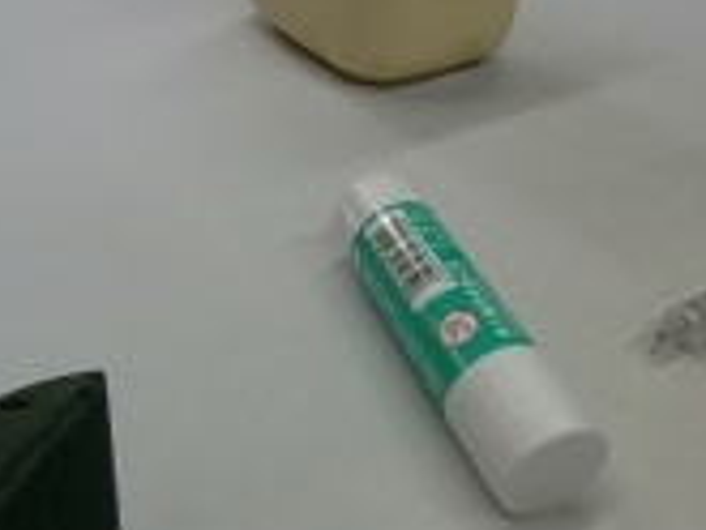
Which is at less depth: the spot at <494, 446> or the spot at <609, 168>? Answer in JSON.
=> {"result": "spot at <494, 446>"}
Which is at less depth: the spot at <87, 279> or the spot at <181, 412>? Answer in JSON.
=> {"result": "spot at <181, 412>"}
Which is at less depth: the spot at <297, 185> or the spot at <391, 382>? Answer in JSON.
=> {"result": "spot at <391, 382>"}
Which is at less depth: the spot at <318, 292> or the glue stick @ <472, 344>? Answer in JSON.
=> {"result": "glue stick @ <472, 344>"}
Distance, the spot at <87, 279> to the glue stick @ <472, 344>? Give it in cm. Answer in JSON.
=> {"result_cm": 10.2}
